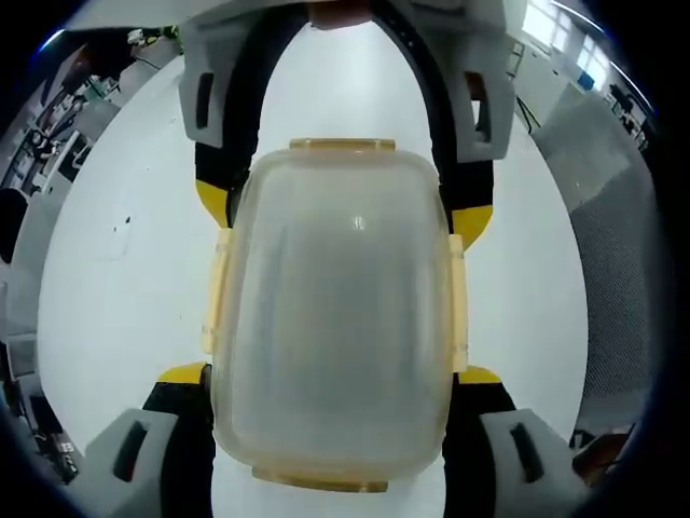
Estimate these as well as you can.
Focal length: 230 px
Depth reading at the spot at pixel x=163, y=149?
10.1 inches
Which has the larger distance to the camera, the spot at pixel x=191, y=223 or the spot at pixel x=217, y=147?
the spot at pixel x=191, y=223
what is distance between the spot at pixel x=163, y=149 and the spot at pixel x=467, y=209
16.4 inches
